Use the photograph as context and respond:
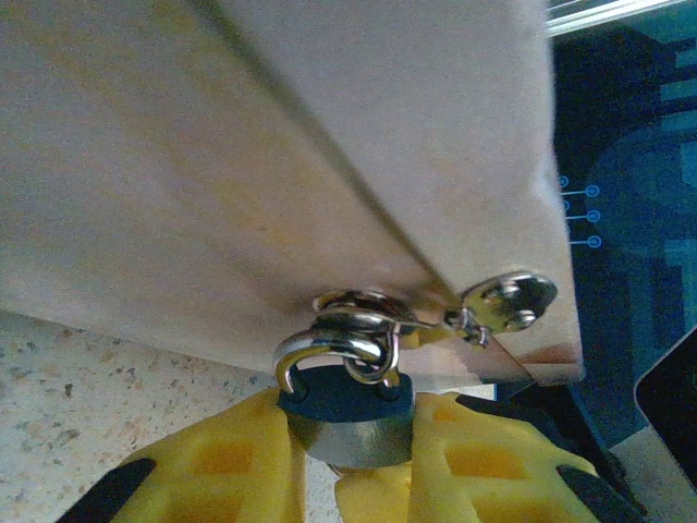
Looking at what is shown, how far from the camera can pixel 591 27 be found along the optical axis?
628mm

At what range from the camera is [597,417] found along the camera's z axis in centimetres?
57.1

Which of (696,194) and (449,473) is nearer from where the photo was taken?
(449,473)

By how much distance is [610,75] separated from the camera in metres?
0.609

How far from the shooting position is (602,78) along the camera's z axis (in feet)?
2.014

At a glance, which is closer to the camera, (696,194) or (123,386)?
(123,386)

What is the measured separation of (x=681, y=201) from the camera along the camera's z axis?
55.2cm

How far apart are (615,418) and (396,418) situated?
62.6 cm

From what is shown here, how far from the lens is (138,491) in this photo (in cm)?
5.5

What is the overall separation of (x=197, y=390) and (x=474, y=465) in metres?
0.111

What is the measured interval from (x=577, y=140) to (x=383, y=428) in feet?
2.216

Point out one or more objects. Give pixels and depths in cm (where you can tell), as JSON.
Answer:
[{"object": "small hasp plate", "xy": [510, 301]}, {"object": "padlock", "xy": [349, 405], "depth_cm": 7.6}]

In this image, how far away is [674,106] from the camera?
0.567 meters

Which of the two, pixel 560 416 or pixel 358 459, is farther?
pixel 560 416

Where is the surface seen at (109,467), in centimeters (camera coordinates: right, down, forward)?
(-6.8, 5.9, 11.9)

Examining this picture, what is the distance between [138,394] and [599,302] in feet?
2.023

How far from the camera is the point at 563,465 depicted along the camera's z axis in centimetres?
6.1

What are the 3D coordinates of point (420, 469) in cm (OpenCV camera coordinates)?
(1.1, 3.1, 6.3)
